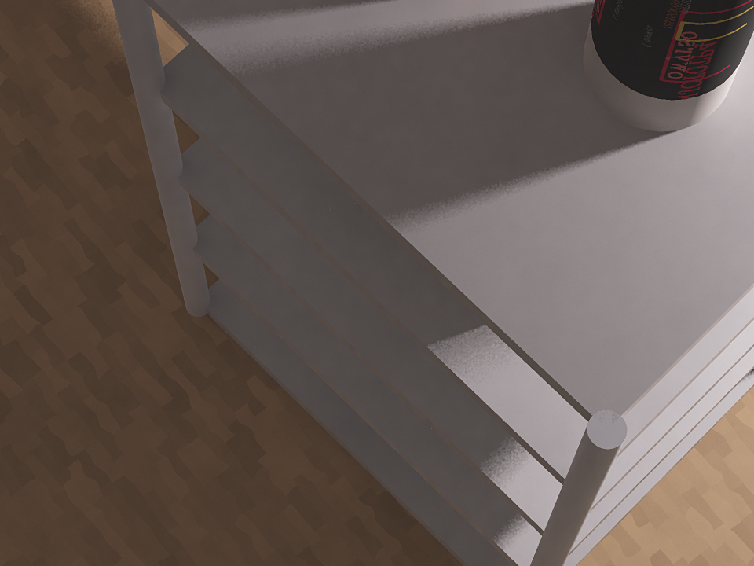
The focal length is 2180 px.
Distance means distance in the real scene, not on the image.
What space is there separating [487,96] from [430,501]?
1.797ft

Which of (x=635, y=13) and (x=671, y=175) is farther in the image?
(x=671, y=175)

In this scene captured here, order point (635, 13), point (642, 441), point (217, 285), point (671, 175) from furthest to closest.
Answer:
point (217, 285) > point (642, 441) > point (671, 175) > point (635, 13)

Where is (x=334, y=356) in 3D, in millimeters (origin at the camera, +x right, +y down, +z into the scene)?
(-28, 49, 1465)

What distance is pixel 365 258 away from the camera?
1.201m

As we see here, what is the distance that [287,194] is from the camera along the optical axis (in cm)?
121.3

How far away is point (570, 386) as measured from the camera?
3.410 ft

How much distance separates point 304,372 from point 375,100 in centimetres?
54.3

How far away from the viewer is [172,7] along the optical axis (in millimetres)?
1099

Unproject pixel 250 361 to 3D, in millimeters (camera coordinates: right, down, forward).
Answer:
(-94, 58, 1619)

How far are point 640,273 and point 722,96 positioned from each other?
0.319ft

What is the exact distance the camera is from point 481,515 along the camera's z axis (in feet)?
4.699

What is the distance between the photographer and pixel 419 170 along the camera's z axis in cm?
107.3

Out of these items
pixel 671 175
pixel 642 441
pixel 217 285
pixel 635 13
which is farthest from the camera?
pixel 217 285

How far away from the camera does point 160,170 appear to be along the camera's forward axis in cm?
134.4

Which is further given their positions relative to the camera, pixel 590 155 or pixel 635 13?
pixel 590 155

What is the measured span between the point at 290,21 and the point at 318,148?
0.070 m

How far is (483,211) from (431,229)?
0.089 ft

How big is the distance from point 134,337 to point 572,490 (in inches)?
22.63

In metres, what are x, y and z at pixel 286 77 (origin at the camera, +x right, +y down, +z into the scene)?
(-0.045, -0.103, 1.088)

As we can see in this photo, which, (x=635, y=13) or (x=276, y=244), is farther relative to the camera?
(x=276, y=244)

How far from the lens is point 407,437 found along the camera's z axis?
144.8cm

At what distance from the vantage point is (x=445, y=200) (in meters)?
1.068
